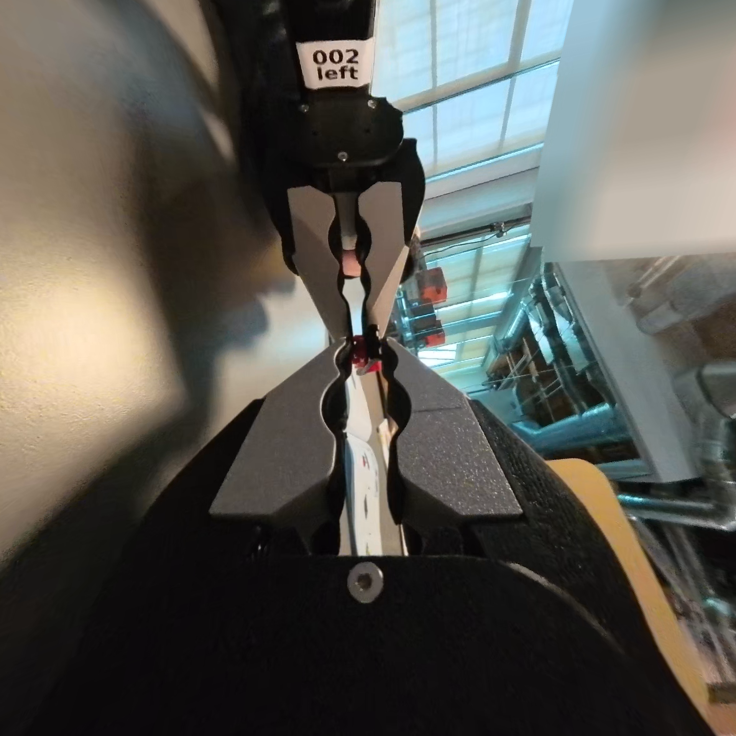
Input: What depth would a depth sensor at the camera report for pixel (444, 533)?
Options: 101 mm | 60 mm
Output: 60 mm
Input: Need to know the nearer one: pixel (508, 174) or pixel (450, 593).
Options: pixel (450, 593) | pixel (508, 174)
Output: pixel (450, 593)
Input: Compute the depth of pixel (199, 418) in camera coordinates.
Options: 396 mm | 117 mm | 215 mm | 729 mm
Output: 117 mm
Input: How distant is pixel (449, 411) from pixel (444, 533)?
Options: 19 mm | 37 mm | 9 mm
Output: 37 mm
Input: Pixel (449, 411) is how far from the camera?
Options: 91 mm | 43 mm | 20 mm
Output: 91 mm
Input: How far back from pixel (685, 445) is pixel (448, 219) along the optical axis?
Options: 4736 mm | 1009 mm | 10258 mm | 2186 mm
Output: 1009 mm
Input: Estimate the real-world distance between pixel (450, 593) and pixel (508, 174).
Options: 40991 mm | 9066 mm | 4264 mm | 19278 mm
Output: 4264 mm
